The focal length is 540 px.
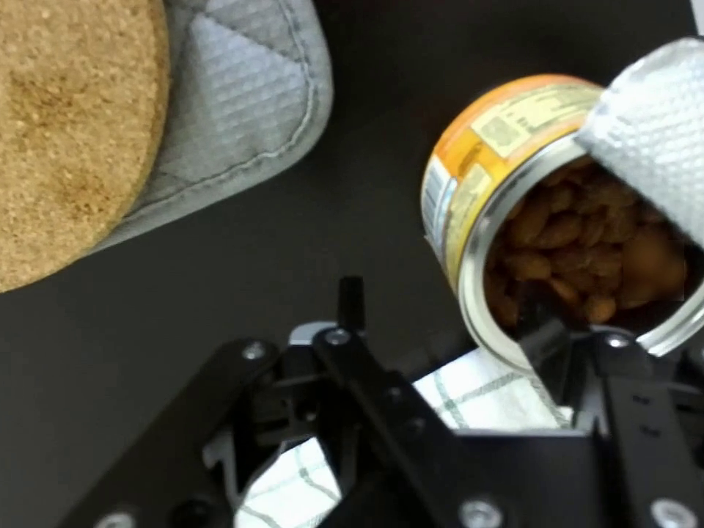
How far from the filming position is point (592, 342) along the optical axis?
13.4 centimetres

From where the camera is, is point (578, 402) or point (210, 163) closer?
point (578, 402)

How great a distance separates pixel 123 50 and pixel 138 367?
0.430 feet

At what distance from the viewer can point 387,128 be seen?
7.49 inches

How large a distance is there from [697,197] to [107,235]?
186 millimetres

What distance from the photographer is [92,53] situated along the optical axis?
15.3 cm

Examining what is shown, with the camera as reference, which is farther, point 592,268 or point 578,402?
point 592,268

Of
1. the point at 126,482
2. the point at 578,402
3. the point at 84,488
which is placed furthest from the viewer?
the point at 84,488

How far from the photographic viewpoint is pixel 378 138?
0.192 meters

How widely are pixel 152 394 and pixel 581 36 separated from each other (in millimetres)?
219

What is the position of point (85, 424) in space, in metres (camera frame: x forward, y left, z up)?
(0.239, 0.119, -0.072)

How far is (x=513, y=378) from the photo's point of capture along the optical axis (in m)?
0.227

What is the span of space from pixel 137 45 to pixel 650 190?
0.148m

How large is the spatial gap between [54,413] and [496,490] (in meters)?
0.223

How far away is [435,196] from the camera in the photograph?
7.16 inches

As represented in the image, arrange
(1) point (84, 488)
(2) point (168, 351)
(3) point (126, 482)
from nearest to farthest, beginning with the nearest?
(3) point (126, 482)
(2) point (168, 351)
(1) point (84, 488)

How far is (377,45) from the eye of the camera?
17.7 centimetres

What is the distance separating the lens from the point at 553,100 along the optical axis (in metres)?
0.162

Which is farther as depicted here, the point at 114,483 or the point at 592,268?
the point at 592,268

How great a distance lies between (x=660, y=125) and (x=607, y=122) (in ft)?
0.042

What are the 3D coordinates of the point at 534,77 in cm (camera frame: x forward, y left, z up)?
(18.5, -6.2, 6.4)

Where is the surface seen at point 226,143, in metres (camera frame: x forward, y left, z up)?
(0.179, 0.042, 0.040)

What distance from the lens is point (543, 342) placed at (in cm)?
15.9
